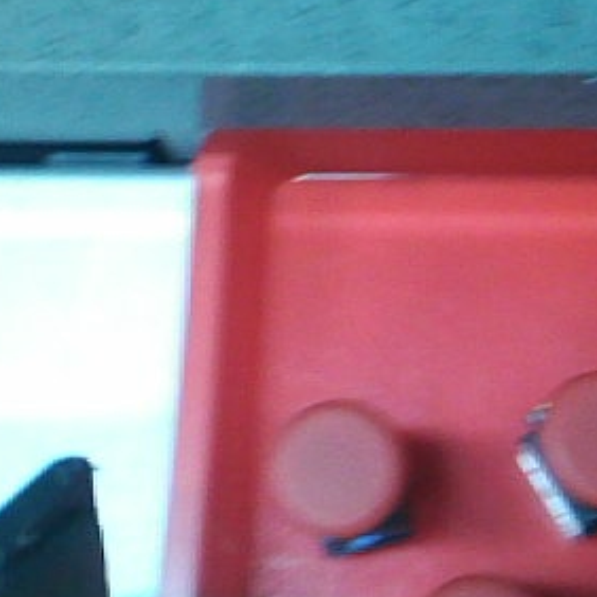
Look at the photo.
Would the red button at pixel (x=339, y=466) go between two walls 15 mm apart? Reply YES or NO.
NO
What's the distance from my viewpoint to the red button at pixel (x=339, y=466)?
Approximately 29 cm.
